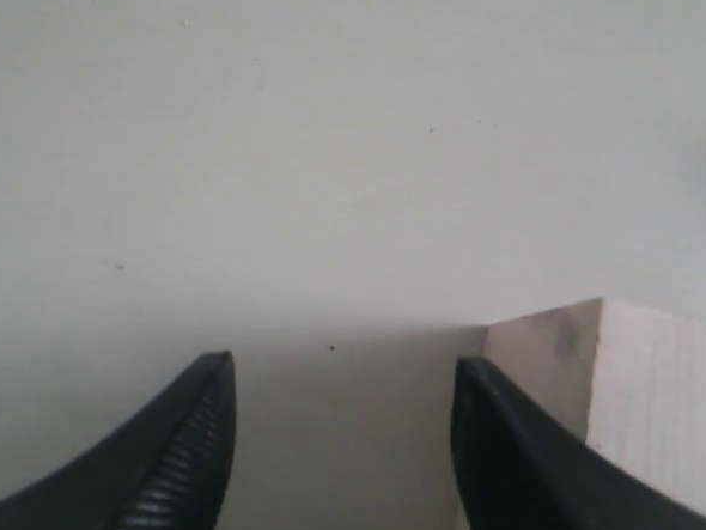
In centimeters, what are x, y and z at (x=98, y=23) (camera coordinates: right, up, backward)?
(-9.3, 8.9, -21.3)

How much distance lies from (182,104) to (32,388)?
0.106 meters

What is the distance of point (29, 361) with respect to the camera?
7.35 inches

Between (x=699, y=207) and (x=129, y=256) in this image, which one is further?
(x=699, y=207)

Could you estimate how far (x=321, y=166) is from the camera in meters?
0.210

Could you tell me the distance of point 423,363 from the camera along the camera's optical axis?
19.9 centimetres

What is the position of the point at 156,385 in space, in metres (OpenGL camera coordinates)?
(-0.063, -0.038, -0.189)

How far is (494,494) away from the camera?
0.096m

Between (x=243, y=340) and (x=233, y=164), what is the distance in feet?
0.203

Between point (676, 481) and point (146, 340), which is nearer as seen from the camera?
point (676, 481)

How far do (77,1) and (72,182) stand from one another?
0.071 m

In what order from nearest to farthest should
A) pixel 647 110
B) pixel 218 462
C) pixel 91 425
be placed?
1. pixel 218 462
2. pixel 91 425
3. pixel 647 110

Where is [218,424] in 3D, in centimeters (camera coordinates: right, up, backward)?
(-2.4, -2.8, -10.5)

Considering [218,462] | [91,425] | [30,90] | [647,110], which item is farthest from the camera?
[647,110]

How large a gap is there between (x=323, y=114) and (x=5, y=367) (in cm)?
13.4

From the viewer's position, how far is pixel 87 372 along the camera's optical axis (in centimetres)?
18.8

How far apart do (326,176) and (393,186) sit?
2.4cm

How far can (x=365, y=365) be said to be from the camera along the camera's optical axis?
0.197 m

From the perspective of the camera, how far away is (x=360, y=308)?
0.201 meters

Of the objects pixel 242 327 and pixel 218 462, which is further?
pixel 242 327

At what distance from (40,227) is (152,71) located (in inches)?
2.67

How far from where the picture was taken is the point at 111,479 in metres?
0.073

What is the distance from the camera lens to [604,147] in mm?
223
